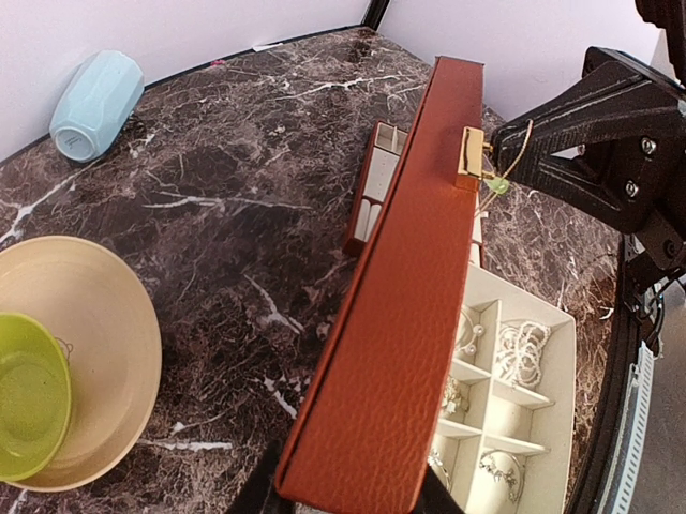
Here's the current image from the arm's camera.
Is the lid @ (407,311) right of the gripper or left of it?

right

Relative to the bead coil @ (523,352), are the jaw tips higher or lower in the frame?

Lower

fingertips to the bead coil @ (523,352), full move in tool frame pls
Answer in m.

0.190 to the right, 0.136 down, 0.204 forward

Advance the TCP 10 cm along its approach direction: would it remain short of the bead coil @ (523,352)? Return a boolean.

True

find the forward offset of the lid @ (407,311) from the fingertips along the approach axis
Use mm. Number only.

11

